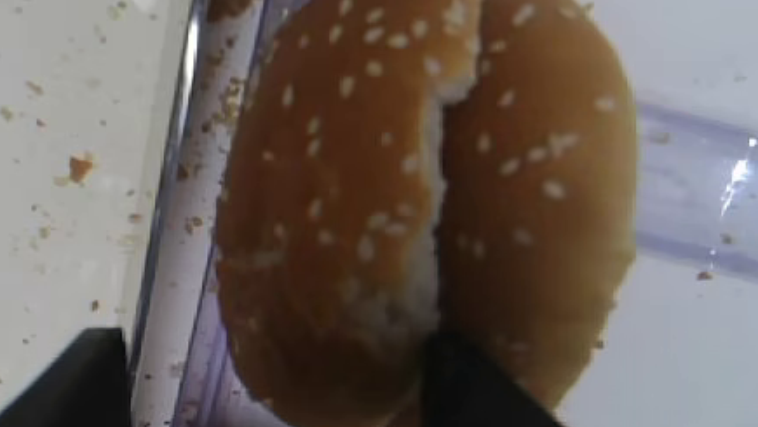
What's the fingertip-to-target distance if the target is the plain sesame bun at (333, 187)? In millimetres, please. 31
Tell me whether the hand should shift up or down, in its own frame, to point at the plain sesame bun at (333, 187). up
